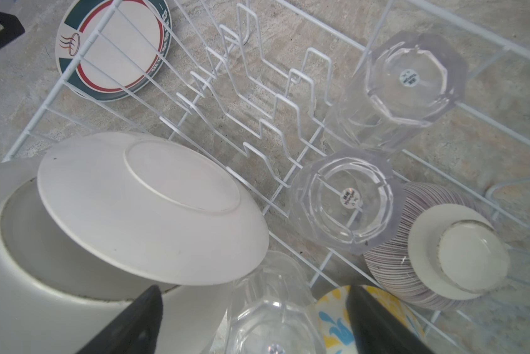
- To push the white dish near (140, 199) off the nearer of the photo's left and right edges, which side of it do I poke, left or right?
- right
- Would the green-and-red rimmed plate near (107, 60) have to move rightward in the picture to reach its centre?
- yes
